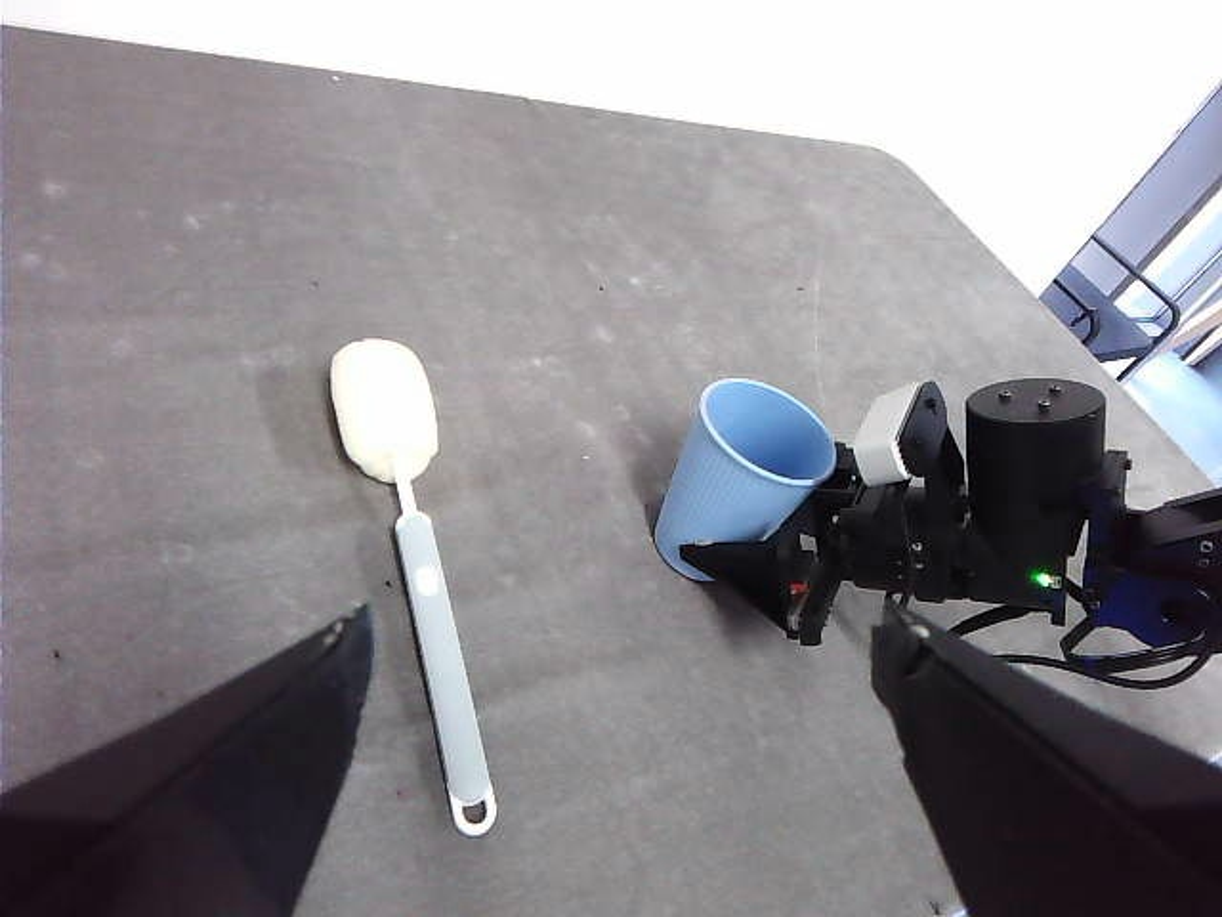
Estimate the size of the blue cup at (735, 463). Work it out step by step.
Physical span: about 12.2 cm
Edges: (656, 543), (798, 401)
Span in the image = sqrt((798 - 656)^2 + (543 - 401)^2) = 201 px
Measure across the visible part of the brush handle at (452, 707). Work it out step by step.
Physical span: about 16.5 cm
Edges: (413, 513), (479, 835)
Span in the image = sqrt((479 - 413)^2 + (835 - 513)^2) = 329 px
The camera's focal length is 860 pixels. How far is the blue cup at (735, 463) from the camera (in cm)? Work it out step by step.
Distance from the camera = focal length * physical span / span in the image = 860 * 12.2 / 201 = 52.2 cm
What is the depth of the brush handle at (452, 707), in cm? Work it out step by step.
Distance from the camera = focal length * physical span / span in the image = 860 * 16.5 / 329 = 43.1 cm
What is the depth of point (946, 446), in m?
0.432
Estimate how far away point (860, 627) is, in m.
0.566
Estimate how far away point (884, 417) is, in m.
0.430
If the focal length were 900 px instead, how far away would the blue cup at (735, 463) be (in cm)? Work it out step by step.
Distance from the camera = focal length * physical span / span in the image = 900 * 12.2 / 201 = 54.6 cm
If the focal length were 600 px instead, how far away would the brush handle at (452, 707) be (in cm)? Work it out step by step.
Distance from the camera = focal length * physical span / span in the image = 600 * 16.5 / 329 = 30.1 cm
